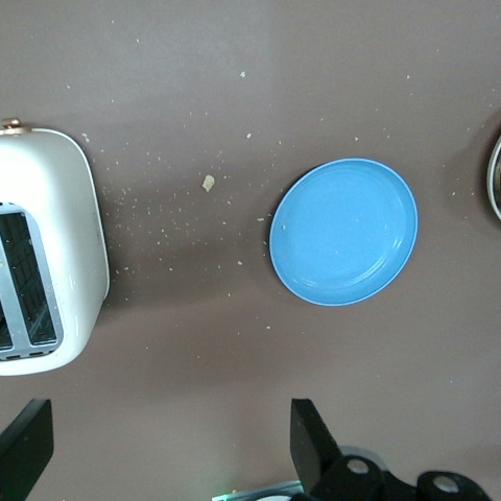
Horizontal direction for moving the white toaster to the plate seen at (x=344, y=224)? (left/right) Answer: right
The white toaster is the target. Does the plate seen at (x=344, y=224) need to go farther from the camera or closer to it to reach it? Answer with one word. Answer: closer
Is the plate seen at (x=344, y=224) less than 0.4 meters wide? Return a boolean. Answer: True
